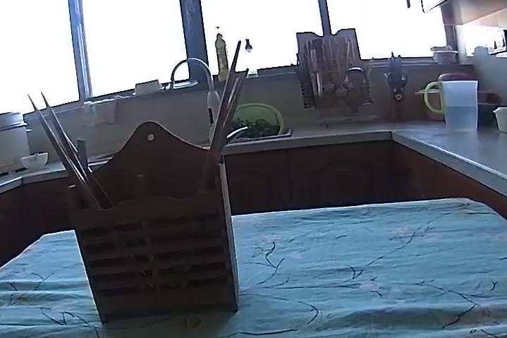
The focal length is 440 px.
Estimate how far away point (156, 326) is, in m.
0.392
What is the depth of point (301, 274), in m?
0.458
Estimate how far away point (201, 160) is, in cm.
42.3
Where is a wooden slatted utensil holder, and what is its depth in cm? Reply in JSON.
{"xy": [156, 253], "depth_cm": 39.4}
